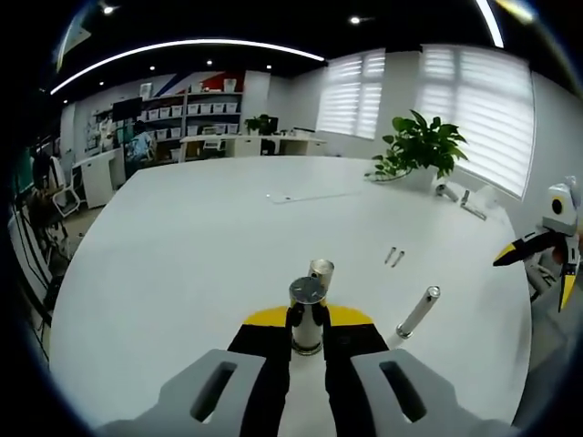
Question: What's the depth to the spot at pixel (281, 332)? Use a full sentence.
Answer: The distance between the lens and the spot at pixel (281, 332) is 7.7 cm.

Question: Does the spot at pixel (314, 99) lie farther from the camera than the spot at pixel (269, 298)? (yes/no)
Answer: yes

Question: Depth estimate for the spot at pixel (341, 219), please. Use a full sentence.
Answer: From the viewpoint of this photo, the spot at pixel (341, 219) is 38.5 cm away.

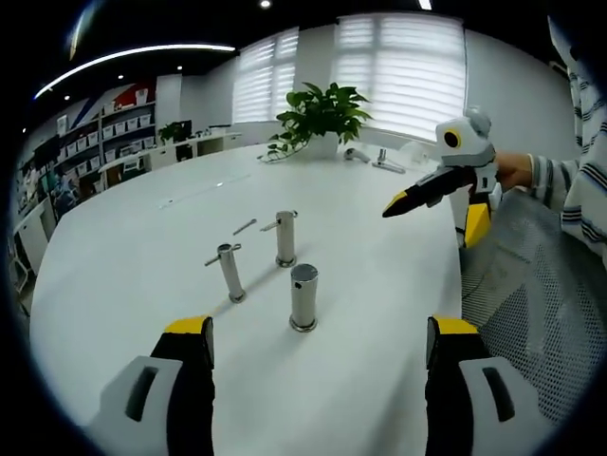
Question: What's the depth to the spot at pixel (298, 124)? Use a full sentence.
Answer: The distance between the lens and the spot at pixel (298, 124) is 78.6 cm.

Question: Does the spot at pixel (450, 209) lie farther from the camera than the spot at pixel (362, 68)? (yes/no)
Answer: no

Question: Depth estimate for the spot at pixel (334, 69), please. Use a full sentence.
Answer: From the viewpoint of this photo, the spot at pixel (334, 69) is 209.4 cm away.

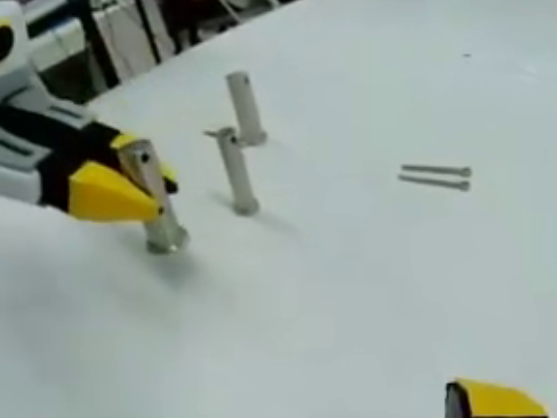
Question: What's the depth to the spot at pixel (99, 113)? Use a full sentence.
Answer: The distance between the lens and the spot at pixel (99, 113) is 53.3 cm.

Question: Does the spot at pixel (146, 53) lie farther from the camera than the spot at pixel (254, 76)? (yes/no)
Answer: yes

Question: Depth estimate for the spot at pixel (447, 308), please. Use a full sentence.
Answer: From the viewpoint of this photo, the spot at pixel (447, 308) is 19.8 cm away.

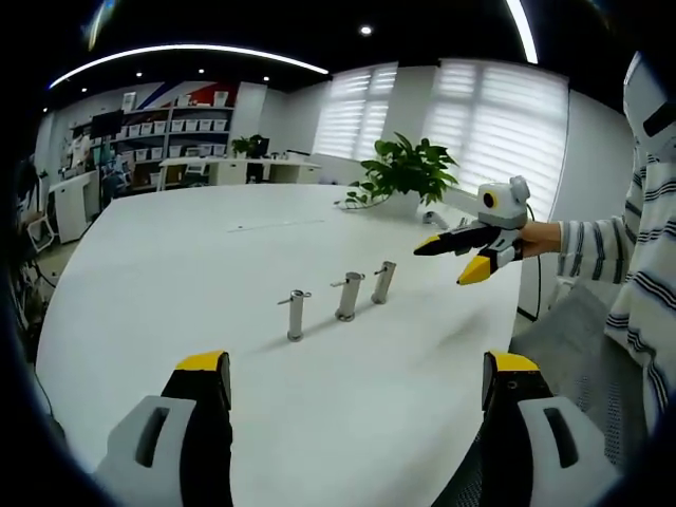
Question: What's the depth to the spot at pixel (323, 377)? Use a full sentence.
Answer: The distance between the lens and the spot at pixel (323, 377) is 20.4 cm.

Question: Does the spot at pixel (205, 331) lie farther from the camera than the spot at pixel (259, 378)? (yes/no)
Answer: yes

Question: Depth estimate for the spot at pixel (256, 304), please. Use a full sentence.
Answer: From the viewpoint of this photo, the spot at pixel (256, 304) is 27.8 cm away.

